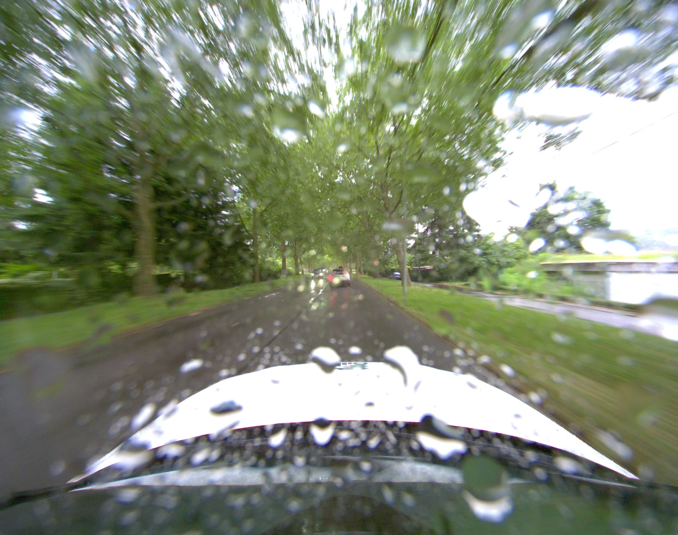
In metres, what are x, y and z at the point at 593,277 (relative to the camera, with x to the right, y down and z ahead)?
(16.05, 0.75, 16.33)

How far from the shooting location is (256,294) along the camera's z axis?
51.6 ft

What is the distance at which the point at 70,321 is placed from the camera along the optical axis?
709cm

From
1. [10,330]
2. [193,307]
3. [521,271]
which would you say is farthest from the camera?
[521,271]

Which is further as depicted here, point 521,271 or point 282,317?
point 521,271

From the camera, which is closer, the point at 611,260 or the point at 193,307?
the point at 193,307

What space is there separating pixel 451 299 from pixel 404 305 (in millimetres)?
2798

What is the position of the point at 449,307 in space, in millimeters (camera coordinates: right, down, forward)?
(3609, 1404, 8643)

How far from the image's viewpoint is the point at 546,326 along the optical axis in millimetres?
5742

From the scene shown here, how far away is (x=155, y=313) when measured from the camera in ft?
27.6

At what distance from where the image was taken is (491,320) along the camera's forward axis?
6.59 m

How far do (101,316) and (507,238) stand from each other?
37483mm

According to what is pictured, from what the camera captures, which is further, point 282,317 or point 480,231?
point 480,231

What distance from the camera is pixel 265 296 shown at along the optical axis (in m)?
14.7

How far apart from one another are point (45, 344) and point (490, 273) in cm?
3716

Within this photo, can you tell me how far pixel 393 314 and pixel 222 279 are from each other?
96.0ft

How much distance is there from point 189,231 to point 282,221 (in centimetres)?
856

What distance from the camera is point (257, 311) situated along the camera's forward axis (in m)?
9.41

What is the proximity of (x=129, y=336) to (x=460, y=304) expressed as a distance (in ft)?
32.6

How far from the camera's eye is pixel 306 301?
11.8 metres

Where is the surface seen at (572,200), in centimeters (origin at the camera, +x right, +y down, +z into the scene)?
(3099, -878, 3438)

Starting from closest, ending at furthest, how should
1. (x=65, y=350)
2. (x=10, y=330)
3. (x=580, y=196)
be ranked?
(x=65, y=350) → (x=10, y=330) → (x=580, y=196)

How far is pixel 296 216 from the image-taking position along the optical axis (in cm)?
2768
